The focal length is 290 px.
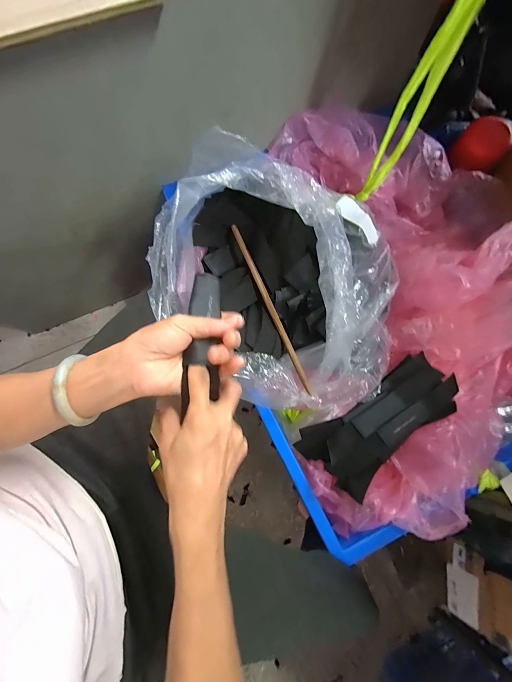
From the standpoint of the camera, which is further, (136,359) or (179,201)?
(179,201)

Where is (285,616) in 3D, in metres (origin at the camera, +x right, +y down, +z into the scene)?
(0.085, 0.779, 0.826)

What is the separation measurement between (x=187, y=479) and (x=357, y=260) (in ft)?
1.475

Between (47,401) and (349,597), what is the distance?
0.911 m

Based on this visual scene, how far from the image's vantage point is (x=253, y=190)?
497 mm

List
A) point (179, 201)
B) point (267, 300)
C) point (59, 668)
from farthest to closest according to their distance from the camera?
point (267, 300), point (179, 201), point (59, 668)

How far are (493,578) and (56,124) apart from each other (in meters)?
1.194

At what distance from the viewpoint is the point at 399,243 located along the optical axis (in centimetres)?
63.9

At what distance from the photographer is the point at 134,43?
0.407 meters

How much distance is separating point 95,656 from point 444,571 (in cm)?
77.4

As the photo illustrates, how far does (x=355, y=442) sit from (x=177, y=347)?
40.5 centimetres

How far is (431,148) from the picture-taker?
619mm

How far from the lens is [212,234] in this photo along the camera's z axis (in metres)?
0.564

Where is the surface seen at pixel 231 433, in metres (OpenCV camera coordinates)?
(-0.023, 0.089, 0.282)

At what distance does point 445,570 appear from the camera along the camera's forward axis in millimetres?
702

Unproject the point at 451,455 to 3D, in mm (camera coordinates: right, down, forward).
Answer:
(330, 194, 495)

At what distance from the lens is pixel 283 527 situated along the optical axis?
0.889m

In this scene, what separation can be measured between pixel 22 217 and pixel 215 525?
2.313 feet

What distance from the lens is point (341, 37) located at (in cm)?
53.9

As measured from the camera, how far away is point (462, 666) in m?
0.722

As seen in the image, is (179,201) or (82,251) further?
(82,251)

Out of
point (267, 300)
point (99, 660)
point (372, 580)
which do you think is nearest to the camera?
point (99, 660)

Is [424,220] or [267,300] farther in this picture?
[424,220]
